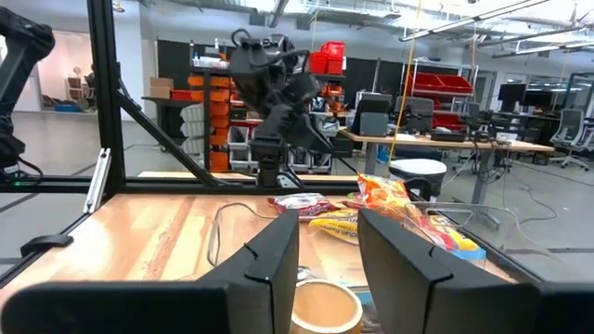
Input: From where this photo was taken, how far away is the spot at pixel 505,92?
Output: 4.8 m
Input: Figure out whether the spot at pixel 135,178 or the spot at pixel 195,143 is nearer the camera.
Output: the spot at pixel 135,178
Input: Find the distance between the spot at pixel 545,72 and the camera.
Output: 5.1 m
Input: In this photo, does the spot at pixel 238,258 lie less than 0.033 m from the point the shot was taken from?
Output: no
